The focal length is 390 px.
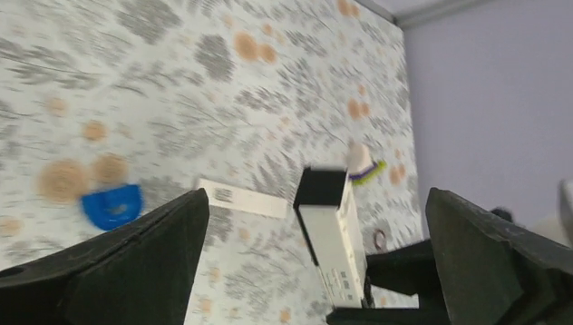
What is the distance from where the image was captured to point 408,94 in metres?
0.908

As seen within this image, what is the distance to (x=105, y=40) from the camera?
0.406 meters

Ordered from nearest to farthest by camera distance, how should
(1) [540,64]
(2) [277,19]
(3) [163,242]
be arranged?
(3) [163,242]
(2) [277,19]
(1) [540,64]

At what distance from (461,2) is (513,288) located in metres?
0.912

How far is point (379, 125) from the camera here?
78.8cm

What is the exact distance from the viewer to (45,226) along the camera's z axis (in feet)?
1.160

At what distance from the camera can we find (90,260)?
0.272ft

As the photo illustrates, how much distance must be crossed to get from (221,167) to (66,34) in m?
0.211

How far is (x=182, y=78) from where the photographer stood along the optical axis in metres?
0.465

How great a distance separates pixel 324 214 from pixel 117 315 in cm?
11.4

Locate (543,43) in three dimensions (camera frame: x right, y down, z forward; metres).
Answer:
(0.521, -0.242, 0.730)

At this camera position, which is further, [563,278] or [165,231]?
[165,231]

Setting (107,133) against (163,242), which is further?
(107,133)

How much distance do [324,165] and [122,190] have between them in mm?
335

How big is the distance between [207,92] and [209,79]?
0.018 meters

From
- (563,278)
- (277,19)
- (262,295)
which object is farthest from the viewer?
(277,19)

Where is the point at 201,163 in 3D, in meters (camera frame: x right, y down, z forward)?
(-0.098, 0.001, 0.472)

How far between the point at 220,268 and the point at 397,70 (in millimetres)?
625

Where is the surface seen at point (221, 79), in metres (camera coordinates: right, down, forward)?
(-0.082, -0.106, 0.506)

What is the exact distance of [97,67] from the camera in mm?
397

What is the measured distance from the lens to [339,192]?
19.0 centimetres

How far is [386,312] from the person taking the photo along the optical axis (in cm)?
23.5

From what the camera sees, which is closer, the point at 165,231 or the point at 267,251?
the point at 165,231
